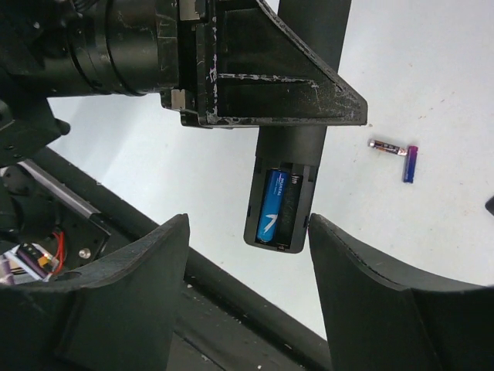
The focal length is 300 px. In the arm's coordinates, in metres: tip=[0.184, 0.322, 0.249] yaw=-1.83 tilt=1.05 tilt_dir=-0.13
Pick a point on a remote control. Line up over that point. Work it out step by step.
Remote control: pixel (282, 196)
Going straight down, the gripper lands at: (261, 223)
Offset right in the picture ~ 0.013 m
Offset up in the picture ~ 0.016 m
Picture right, in the arm's axes = (cos(yaw), sin(yaw)) = (cos(-1.83), sin(-1.83)) = (-0.256, -0.967)
Picture up, in the arm's axes = (-sin(yaw), cos(yaw)) = (0.967, -0.256)
Move = offset right * picture right + offset up * picture up = 0.013 * (-0.256, -0.967) + 0.016 * (0.967, -0.256) = (0.012, -0.017) m
Target = tip + move = (0.184, 0.322) + (0.012, -0.017) = (0.196, 0.305) m
Distance to move = sqrt(0.012**2 + (-0.017)**2) = 0.021 m
Lined up to begin with (within 0.02 m)? 0.021 >= 0.02, so no
